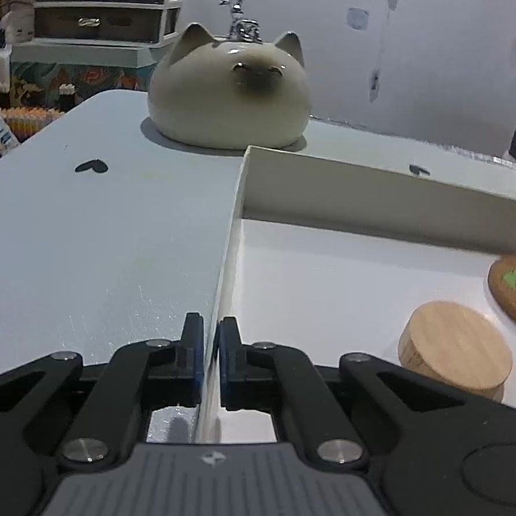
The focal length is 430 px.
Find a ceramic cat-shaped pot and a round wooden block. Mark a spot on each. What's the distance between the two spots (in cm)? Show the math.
Ceramic cat-shaped pot: at (227, 91), depth ~ 39.8 cm
Round wooden block: at (452, 349), depth ~ 19.4 cm
Gap in the image plane ~ 22.2 cm
Depth gap = 39.8 - 19.4 = 20.4 cm
Total distance = sqrt(gap in the image plane**2 + depth gap**2) = sqrt(22.2**2 + 20.4**2) = 30.1 cm
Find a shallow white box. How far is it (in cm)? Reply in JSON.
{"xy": [404, 200], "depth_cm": 30.8}
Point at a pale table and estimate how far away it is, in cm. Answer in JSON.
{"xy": [75, 241], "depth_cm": 27.7}
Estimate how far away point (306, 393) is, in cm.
7.7
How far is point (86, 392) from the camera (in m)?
0.088
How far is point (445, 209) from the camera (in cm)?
30.6
